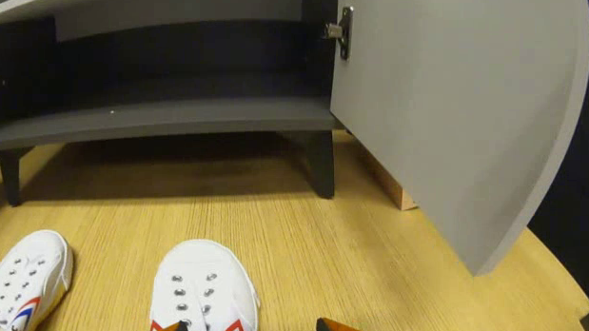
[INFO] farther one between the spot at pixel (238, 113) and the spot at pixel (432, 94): spot at pixel (238, 113)
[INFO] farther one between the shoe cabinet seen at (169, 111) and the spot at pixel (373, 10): shoe cabinet seen at (169, 111)
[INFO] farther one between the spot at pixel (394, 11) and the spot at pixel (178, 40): spot at pixel (178, 40)
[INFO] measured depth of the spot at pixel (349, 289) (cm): 28
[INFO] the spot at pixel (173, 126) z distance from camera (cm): 31
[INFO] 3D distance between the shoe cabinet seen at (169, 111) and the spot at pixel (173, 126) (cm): 4
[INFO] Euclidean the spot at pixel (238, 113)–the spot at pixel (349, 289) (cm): 25
